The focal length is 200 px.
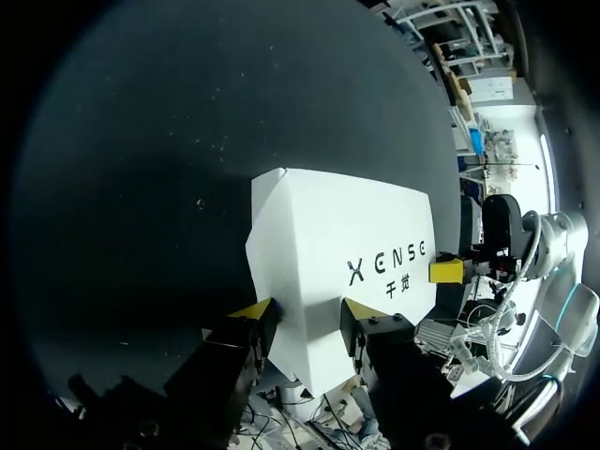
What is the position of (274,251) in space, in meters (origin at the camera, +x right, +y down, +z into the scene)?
(-0.019, 0.011, 0.110)

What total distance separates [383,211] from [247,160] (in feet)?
0.360

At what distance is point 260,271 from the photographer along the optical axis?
0.126 meters

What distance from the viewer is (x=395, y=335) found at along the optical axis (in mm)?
69

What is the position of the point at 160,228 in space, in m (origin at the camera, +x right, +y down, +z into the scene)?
(-0.089, -0.002, 0.095)

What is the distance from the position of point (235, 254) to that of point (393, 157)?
0.227m

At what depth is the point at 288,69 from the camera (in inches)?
5.32

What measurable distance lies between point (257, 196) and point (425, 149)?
1.155 feet

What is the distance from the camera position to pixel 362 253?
131 mm

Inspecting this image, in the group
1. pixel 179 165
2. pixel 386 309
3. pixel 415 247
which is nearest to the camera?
pixel 179 165

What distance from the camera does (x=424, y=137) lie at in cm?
31.4

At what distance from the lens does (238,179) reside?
0.123 m

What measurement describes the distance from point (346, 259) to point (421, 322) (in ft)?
6.689

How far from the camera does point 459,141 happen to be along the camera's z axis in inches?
85.16

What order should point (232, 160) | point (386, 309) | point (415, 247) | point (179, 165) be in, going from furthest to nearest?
point (415, 247) → point (386, 309) → point (232, 160) → point (179, 165)

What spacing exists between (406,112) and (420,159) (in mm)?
90

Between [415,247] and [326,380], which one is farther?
[415,247]

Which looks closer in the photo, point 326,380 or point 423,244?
point 326,380

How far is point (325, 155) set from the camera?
16.6 centimetres

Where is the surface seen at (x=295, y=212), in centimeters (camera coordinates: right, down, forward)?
(-0.7, -1.0, 10.2)

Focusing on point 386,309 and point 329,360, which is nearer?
point 329,360

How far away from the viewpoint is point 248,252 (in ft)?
0.423

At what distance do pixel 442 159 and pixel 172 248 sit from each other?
1.814 ft
